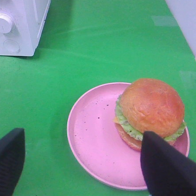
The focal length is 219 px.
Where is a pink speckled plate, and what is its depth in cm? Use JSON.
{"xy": [92, 137], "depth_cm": 40.1}
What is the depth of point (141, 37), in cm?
60.9
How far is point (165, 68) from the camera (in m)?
0.532
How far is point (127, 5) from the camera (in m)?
0.718
